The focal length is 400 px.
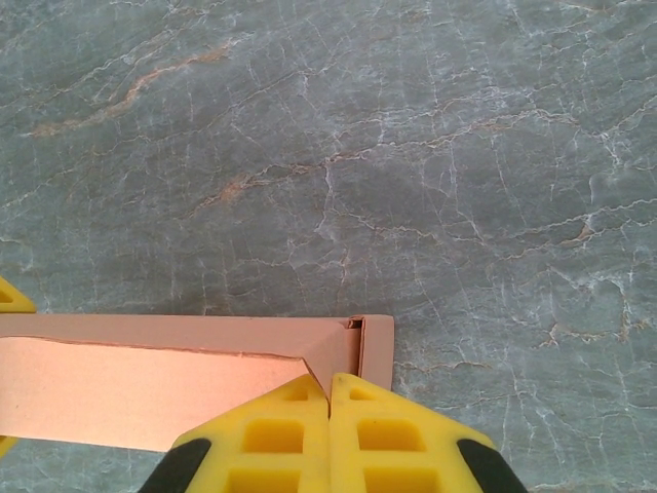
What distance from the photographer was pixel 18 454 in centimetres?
24.9

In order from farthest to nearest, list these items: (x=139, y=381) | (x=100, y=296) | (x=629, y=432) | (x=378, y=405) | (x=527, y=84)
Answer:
(x=100, y=296)
(x=527, y=84)
(x=629, y=432)
(x=139, y=381)
(x=378, y=405)

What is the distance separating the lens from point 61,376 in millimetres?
127

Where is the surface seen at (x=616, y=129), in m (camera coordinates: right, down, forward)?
(0.145, -0.058, 0.203)

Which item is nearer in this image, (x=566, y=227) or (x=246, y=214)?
(x=566, y=227)

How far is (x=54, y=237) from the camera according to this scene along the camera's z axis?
27.4 centimetres

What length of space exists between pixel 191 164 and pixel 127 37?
122mm

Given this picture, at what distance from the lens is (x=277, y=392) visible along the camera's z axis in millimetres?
80

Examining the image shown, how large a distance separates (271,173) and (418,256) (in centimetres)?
10.1

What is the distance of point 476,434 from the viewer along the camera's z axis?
0.215ft

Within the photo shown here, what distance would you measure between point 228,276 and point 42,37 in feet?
0.848

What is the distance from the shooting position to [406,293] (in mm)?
212

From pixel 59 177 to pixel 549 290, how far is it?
32.2 cm

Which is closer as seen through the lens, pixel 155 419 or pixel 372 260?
pixel 155 419

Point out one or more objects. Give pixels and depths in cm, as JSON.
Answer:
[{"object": "box", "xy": [155, 371], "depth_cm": 11.2}]

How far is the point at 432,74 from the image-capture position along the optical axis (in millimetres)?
232

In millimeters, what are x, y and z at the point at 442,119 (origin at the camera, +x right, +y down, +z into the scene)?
(62, -69, 225)

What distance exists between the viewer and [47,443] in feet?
0.806
